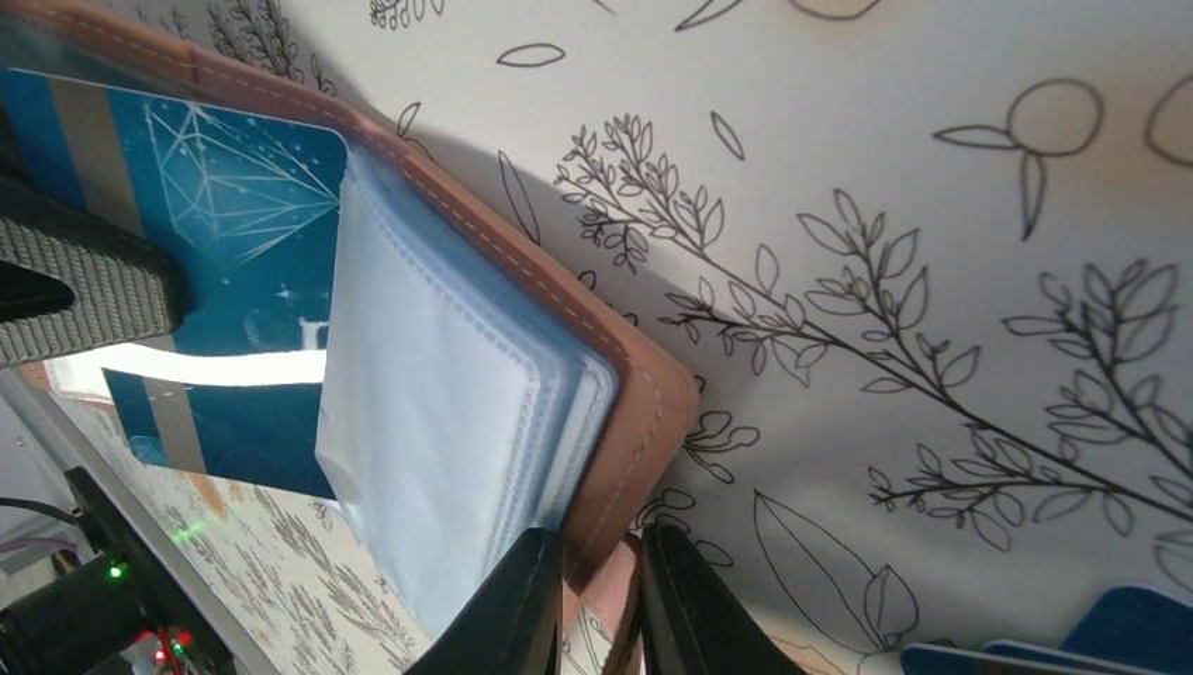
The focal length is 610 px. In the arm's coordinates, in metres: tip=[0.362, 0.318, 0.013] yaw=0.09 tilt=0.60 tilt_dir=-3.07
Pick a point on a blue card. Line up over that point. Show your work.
Blue card: at (1133, 632)
Spot straight below the gripper: (611, 557)
Gap right in the image ~ 0.059 m
Gap up in the image ~ 0.019 m (measured parallel to the ground, though from here the point appears below the landing spot)
Image right, in the arm's axes = (cos(yaw), sin(yaw)) = (cos(0.09), sin(0.09)) = (0.996, 0.090)
Image up, in the arm's axes = (-sin(yaw), cos(yaw)) = (-0.090, 0.996)
Move = gap right * image right + gap up * image up = 0.059 * (0.996, 0.090) + 0.019 * (-0.090, 0.996) = (0.057, 0.024) m
Target = tip + move = (0.362, 0.318) + (0.057, 0.024) = (0.419, 0.342) m
Distance to move = sqrt(0.057**2 + 0.024**2) = 0.062 m
Lined up before moving (within 0.02 m)? 0.062 >= 0.02, so no
